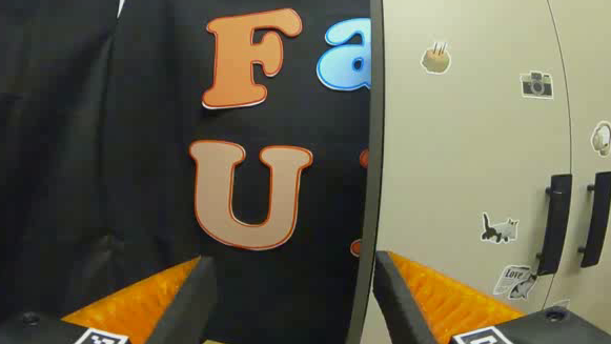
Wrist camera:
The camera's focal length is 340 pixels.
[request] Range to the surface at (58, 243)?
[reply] 67.4 cm
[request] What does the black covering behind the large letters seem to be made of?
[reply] Fabric or a similar sheet material
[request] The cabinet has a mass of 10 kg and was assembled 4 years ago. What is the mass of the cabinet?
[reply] 10 kg
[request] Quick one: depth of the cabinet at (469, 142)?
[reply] 36.3 cm
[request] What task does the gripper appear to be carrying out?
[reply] The gripper appears to be approaching a cabinet with dark handles, possibly to open it, although it is not yet holding anything.
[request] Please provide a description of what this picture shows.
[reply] A gripper with orange pads faces a pale, sticker-decorated cabinet with dark handles, beside a black covering bearing large letters such as F and U.
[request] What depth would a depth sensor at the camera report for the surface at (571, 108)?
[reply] 32.9 cm
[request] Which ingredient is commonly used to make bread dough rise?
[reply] Yeast
